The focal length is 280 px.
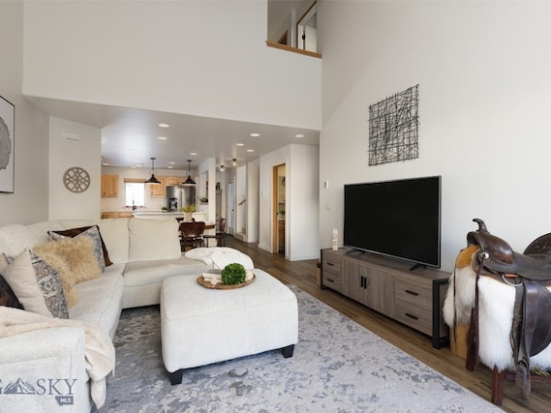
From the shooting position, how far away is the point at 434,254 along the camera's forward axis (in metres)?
2.53

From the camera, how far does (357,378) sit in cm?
190

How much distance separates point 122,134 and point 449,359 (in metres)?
5.49

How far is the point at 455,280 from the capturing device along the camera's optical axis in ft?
6.56

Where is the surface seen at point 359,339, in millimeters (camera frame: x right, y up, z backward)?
(723, -1141, -2441)

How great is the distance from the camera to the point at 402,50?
3191mm

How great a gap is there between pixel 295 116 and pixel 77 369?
414 centimetres

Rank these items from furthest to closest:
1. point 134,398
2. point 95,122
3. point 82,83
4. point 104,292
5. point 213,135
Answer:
1. point 213,135
2. point 95,122
3. point 82,83
4. point 104,292
5. point 134,398

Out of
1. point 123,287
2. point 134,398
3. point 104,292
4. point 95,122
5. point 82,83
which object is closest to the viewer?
point 134,398

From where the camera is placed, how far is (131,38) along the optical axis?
3.47 meters

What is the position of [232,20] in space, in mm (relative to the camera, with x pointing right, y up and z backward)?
(-613, 2667, -4025)

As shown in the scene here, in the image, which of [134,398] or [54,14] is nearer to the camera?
[134,398]

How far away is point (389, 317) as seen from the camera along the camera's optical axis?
9.40ft

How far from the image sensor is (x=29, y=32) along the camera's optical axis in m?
3.07

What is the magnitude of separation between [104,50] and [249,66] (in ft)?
6.15

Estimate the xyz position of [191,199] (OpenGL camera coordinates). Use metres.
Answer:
(-2.98, 0.24, -9.88)

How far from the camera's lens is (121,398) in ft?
5.46

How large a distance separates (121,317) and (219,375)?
149cm

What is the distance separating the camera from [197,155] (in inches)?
280

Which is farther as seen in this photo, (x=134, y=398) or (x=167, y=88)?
(x=167, y=88)

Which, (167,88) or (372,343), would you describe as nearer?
(372,343)

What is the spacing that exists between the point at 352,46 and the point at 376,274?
10.2 feet

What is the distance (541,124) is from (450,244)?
1.19 m
